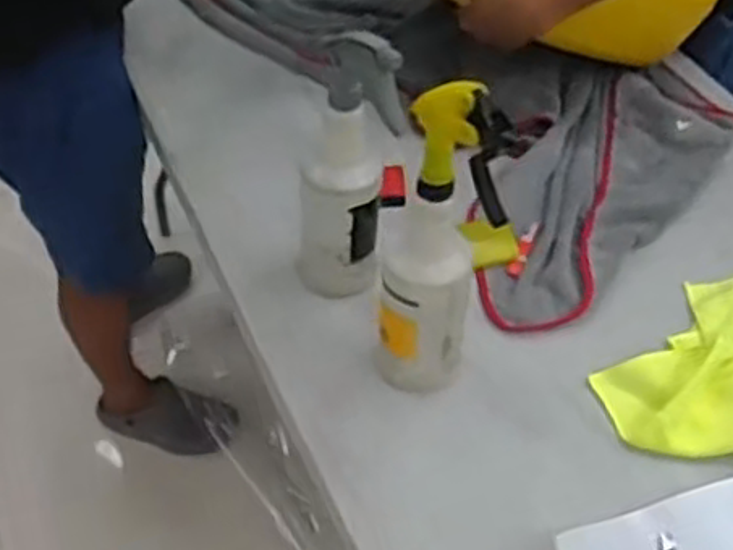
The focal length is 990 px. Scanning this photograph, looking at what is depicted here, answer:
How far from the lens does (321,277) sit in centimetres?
107.5

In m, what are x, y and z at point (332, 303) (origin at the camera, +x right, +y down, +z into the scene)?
(-0.037, 0.030, 1.049)

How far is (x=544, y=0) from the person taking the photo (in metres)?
1.157

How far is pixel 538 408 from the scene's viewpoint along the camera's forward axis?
3.269ft

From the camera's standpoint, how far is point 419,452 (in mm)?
952

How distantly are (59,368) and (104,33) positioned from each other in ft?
2.727

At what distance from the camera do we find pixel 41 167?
53.33 inches

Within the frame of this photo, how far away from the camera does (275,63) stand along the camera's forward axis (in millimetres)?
1383

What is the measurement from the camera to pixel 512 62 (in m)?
1.301

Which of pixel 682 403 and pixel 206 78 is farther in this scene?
pixel 206 78

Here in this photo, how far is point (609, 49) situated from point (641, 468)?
0.625 meters

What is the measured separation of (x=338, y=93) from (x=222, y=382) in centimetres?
95.7

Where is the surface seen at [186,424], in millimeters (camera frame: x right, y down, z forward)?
(-322, 268, 1748)

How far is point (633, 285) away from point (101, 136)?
2.359ft

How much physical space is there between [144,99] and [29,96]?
14.7 centimetres

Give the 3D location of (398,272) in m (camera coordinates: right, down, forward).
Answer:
(0.029, -0.002, 0.914)

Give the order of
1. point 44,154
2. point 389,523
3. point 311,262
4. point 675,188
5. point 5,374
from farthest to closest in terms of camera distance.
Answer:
1. point 5,374
2. point 44,154
3. point 675,188
4. point 311,262
5. point 389,523

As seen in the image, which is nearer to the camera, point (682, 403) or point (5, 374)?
point (682, 403)

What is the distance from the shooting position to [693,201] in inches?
46.66

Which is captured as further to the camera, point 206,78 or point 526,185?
point 206,78

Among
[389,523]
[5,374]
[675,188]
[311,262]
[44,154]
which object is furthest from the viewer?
[5,374]

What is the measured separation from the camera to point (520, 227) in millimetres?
1161

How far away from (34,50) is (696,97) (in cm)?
86.7
